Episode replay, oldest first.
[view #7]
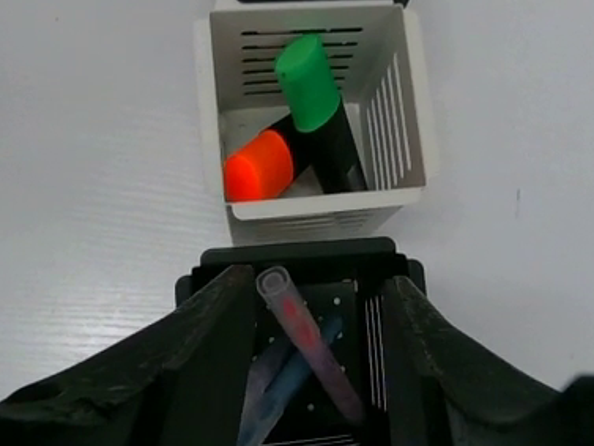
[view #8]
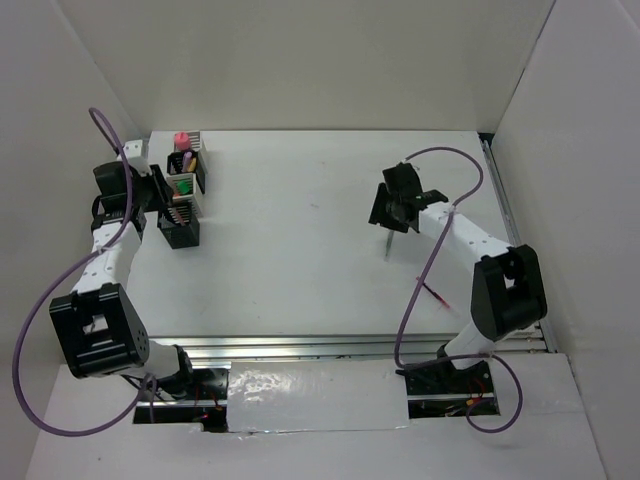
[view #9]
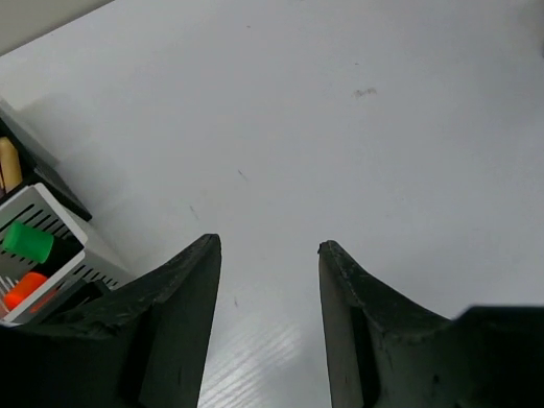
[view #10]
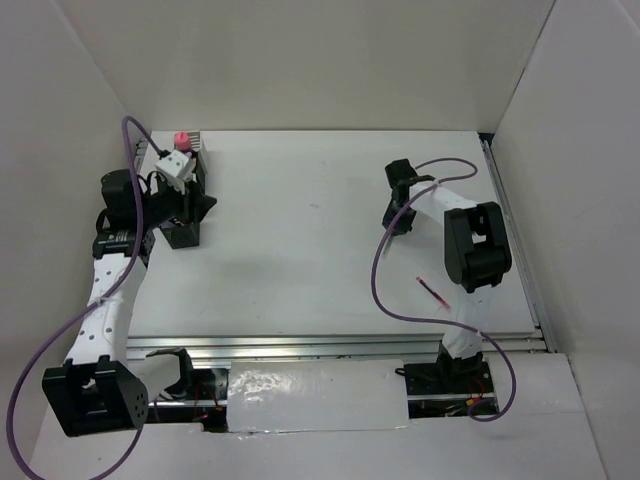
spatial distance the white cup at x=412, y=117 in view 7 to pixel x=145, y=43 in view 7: 17.2 cm.
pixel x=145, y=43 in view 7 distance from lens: 33.9 cm.
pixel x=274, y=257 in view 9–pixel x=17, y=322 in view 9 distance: 21.7 cm.
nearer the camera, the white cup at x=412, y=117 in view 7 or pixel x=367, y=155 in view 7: The white cup at x=412, y=117 in view 7.
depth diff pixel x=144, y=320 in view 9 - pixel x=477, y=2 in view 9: -44.4 cm.
